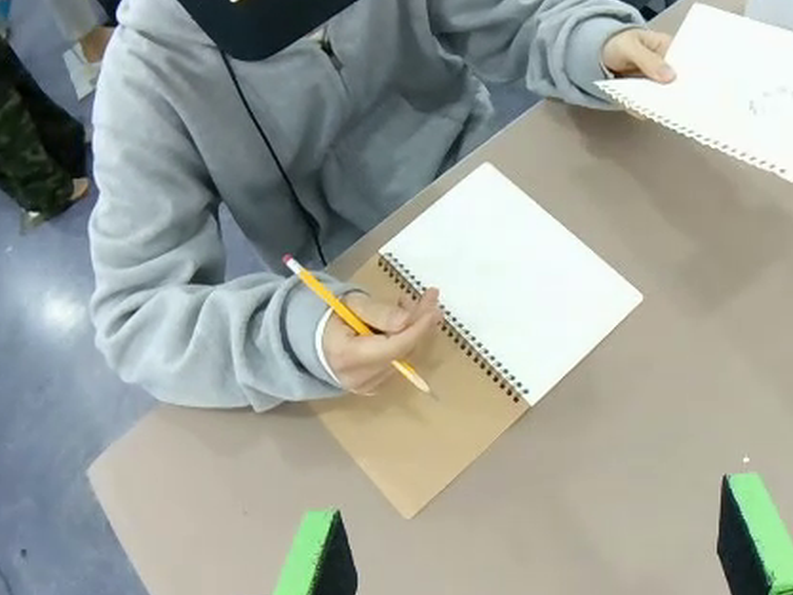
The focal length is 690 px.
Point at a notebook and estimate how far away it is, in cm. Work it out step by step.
Position in the image: (533, 299)
Opposite edges: (337, 438), (565, 229)
Span in the image = √((565 - 337)² + (438 - 229)²) = 309 px
True span ≈ 27.9 cm
Depth = focal length × true span / span in the image = 690 × 27.9 / 309 = 62.3 cm
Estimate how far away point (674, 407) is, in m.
0.55
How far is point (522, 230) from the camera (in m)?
0.63
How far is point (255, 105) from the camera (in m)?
0.59
